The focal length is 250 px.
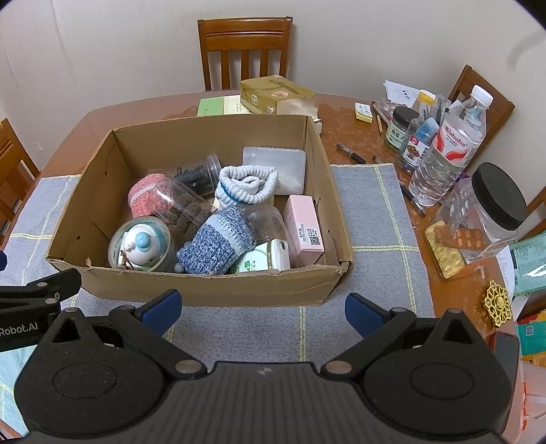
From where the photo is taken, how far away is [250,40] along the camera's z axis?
2.547ft

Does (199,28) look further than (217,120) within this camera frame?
Yes

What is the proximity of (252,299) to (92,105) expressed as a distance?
1356 mm

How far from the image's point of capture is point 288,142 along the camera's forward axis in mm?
319

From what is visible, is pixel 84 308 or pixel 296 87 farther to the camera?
pixel 296 87

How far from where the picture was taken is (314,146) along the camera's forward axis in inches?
10.62

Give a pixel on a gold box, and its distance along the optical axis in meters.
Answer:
(273,94), 0.369 meters

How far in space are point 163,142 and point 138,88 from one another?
3.166 feet

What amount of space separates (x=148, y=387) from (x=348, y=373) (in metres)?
0.048

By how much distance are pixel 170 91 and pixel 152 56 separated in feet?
0.668

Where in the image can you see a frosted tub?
(276, 164)

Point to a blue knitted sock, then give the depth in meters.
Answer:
[215,243], 0.223 meters

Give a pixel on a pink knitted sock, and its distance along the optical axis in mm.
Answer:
[143, 198], 299 mm

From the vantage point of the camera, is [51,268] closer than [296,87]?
Yes

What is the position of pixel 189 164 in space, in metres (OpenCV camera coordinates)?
(-0.099, -0.092, 0.320)

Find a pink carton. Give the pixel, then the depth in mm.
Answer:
[303,232], 264 mm

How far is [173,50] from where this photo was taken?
32.07 inches

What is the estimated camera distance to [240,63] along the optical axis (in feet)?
2.911

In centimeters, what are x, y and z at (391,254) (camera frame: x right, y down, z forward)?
(16.1, 2.7, 29.3)

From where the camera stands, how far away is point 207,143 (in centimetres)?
31.4

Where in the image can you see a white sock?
(246, 186)

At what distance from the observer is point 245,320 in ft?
0.823

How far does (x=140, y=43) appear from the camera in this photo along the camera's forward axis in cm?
75.7
